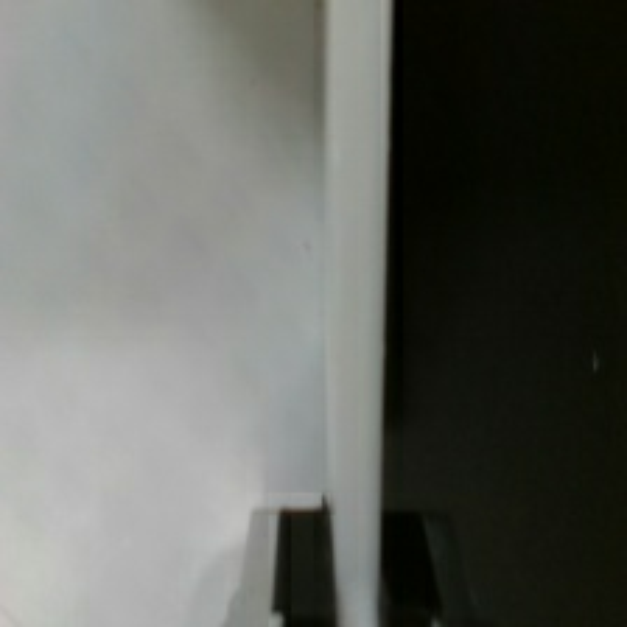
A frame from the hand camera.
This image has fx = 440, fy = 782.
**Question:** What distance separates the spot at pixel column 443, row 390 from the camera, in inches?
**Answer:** ~3.9 inches

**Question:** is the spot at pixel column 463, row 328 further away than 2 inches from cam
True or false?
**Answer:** true

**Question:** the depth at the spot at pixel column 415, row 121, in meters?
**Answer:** ~0.088 meters

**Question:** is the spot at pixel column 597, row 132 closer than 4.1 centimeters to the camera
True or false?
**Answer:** false

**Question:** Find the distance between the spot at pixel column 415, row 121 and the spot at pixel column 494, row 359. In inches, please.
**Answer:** ~1.4 inches

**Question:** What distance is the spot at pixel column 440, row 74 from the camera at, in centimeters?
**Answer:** ~8.6 centimeters

